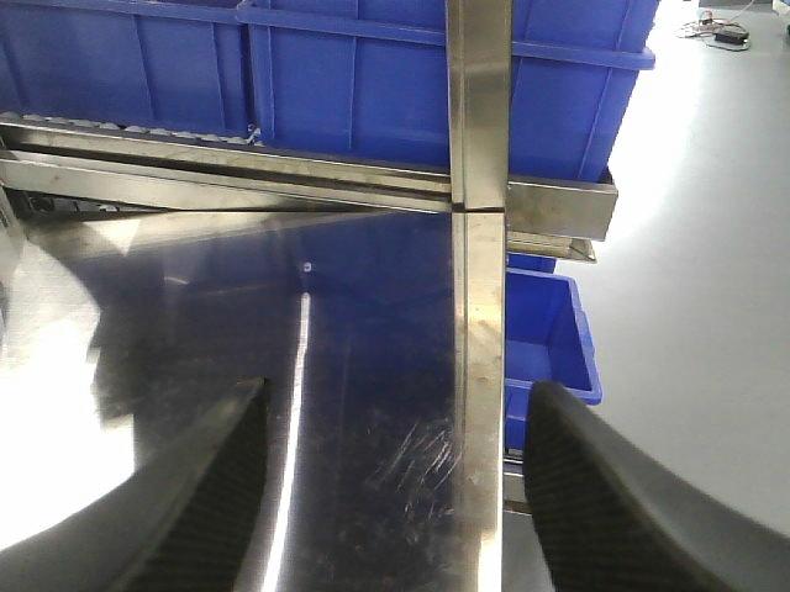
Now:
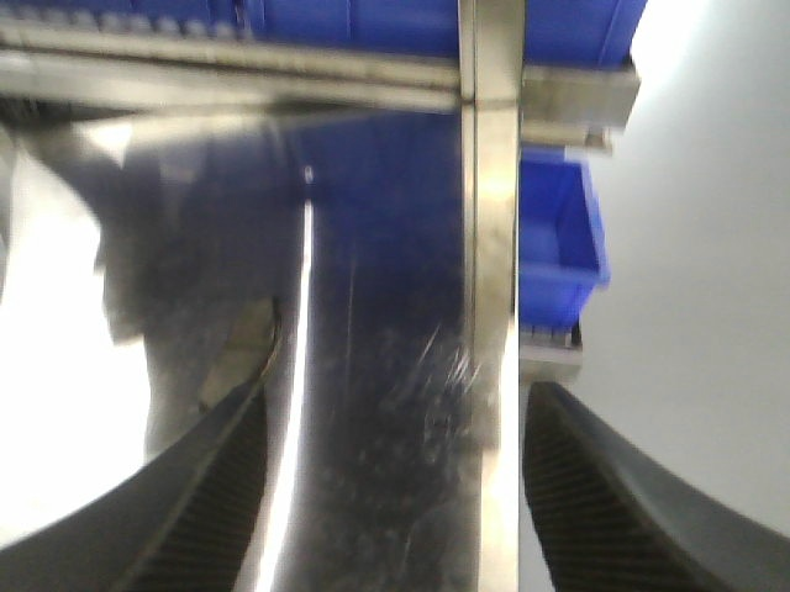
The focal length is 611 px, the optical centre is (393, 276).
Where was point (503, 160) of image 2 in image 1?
[490, 258]
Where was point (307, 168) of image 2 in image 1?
[306, 261]
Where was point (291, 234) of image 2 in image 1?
[286, 320]
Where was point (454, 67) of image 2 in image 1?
[446, 175]
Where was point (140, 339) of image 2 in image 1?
[129, 419]
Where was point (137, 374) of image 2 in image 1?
[123, 450]
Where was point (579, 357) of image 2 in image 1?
hidden
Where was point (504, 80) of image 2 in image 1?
[491, 188]
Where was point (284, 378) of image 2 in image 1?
[270, 456]
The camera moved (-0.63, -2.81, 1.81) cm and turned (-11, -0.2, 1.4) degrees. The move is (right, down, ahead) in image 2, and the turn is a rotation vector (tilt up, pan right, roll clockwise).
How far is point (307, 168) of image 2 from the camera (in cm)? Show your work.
In image 1: (306, 261)
Lens distortion: small
Corrected for the turn = (306, 261) rotated by (11, 0.2, -1.4) degrees = (304, 144)
Shift in y = 144 - 168 = -24 px
Pixels from centre = 144 - 276 = -132 px
Depth = (focal length * move down - pixels from centre * move ahead) / shift = (611 * (-2.81) - (-132) * 1.81) / (-24) = (-1716.91 - (-238.92)) / (-24) = -1477.99 / (-24) = 61.6 cm
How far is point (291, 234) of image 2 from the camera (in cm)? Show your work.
In image 1: (286, 320)
Lens distortion: small
Corrected for the turn = (286, 320) rotated by (11, 0.2, -1.4) degrees = (287, 205)
Shift in y = 205 - 234 = -29 px
Pixels from centre = 205 - 276 = -71 px
Depth = (focal length * move down - pixels from centre * move ahead) / shift = (611 * (-2.81) - (-71) * 1.81) / (-29) = (-1716.91 - (-128.51)) / (-29) = -1588.4 / (-29) = 54.8 cm
